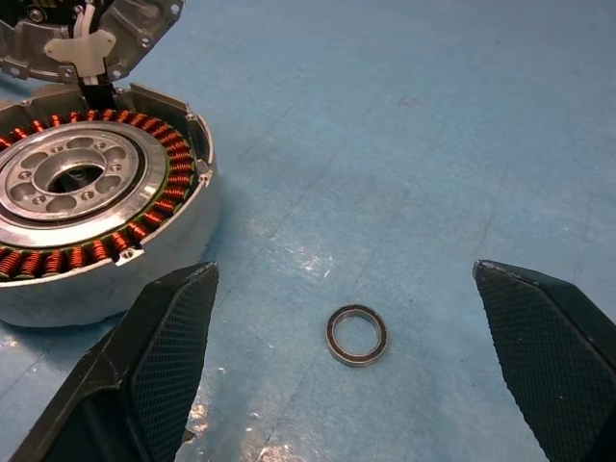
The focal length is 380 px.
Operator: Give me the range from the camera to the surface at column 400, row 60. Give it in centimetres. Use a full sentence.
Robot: The range from the camera to the surface at column 400, row 60 is 25.8 centimetres.
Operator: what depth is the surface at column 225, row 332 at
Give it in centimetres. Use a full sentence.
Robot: The surface at column 225, row 332 is at a depth of 13.3 centimetres.
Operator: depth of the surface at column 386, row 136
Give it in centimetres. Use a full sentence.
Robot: The surface at column 386, row 136 has a depth from the camera of 20.5 centimetres.
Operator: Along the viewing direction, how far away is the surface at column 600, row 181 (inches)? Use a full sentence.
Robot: Seen from the camera, the surface at column 600, row 181 lies at a depth of 7.6 inches.
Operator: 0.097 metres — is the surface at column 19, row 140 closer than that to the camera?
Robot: No
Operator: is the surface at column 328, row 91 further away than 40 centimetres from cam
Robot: No
